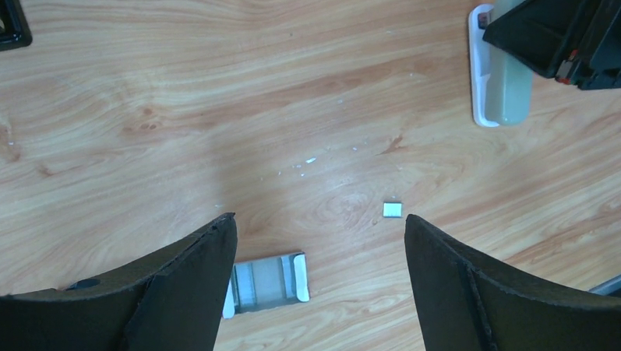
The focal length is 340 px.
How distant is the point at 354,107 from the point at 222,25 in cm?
12.0

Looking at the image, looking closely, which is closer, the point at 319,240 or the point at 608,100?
the point at 319,240

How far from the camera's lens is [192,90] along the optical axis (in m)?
0.254

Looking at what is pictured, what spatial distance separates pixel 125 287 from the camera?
69 mm

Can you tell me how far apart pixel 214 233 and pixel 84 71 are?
197 mm

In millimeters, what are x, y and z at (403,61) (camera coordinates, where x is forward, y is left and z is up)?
(287, -80, 98)

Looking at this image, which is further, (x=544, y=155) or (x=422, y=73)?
(x=544, y=155)

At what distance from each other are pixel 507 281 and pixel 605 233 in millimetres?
369

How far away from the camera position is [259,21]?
10.33 inches

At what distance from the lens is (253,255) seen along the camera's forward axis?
0.265 metres

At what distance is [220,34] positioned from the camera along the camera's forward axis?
0.257 m

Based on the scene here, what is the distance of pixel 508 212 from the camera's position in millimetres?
311

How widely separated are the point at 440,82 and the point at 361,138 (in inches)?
3.53

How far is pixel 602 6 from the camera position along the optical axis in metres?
0.171

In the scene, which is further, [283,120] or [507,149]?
[507,149]

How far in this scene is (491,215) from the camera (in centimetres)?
30.7

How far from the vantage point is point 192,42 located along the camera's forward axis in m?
0.253

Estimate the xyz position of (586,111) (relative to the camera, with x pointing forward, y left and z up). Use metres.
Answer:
(0.328, -0.279, 0.065)

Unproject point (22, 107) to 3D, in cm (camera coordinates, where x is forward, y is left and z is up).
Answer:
(23.3, 19.3, 4.6)

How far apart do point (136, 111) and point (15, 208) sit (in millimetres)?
102

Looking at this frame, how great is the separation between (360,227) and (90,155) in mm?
209

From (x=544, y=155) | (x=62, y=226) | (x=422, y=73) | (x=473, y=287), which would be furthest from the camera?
(x=544, y=155)

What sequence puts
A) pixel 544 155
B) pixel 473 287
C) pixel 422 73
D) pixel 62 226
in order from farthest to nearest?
1. pixel 544 155
2. pixel 422 73
3. pixel 62 226
4. pixel 473 287
